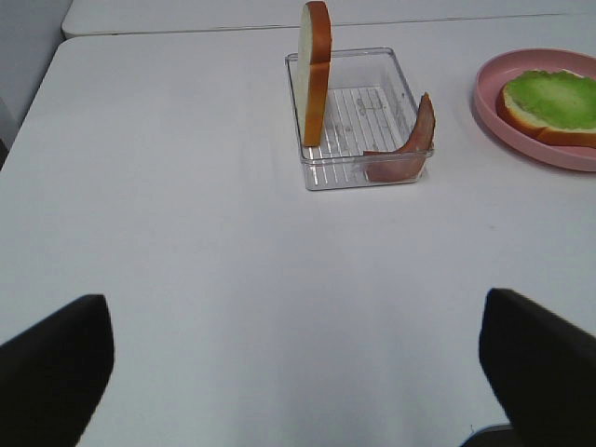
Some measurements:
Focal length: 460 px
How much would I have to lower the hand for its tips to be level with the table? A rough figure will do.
roughly 25cm
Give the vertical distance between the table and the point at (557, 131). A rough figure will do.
roughly 3cm
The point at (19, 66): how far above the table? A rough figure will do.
roughly 4cm
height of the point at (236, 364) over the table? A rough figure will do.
roughly 0cm
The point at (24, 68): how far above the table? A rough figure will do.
roughly 3cm
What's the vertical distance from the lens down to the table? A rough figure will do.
roughly 36cm
